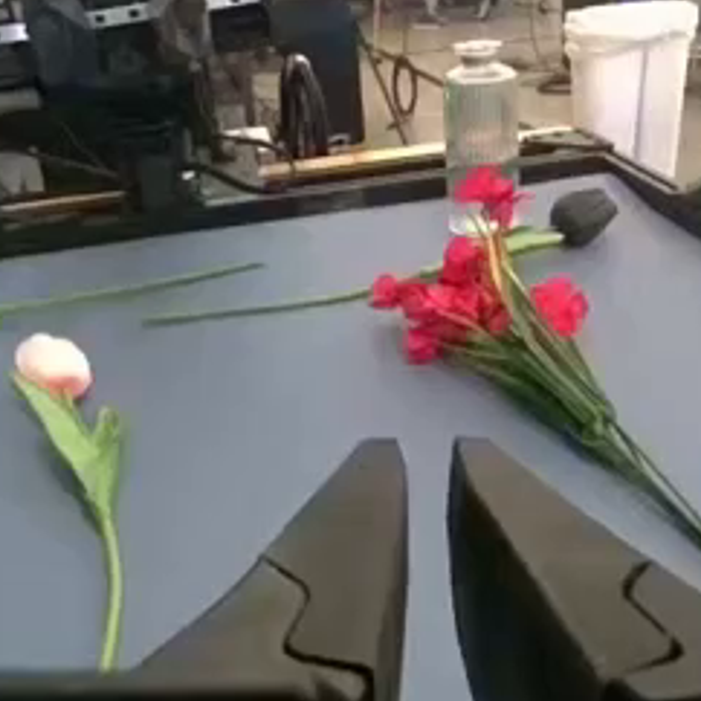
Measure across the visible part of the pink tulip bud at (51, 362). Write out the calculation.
Actual size ≈ 3.9 cm
Opposite edges: (17, 349), (90, 377)
Size in the image = sqrt((90 - 17)^2 + (377 - 349)^2) = 78 px
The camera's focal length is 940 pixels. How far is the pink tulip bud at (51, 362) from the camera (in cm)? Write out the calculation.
Depth = focal length * actual size / size in the image = 940 * 3.9 / 78 = 47.0 cm
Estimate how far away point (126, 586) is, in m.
0.339
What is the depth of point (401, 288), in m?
0.500
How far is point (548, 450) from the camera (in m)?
0.394
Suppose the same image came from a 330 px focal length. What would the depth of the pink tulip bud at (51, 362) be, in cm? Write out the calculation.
Depth = focal length * actual size / size in the image = 330 * 3.9 / 78 = 16.5 cm
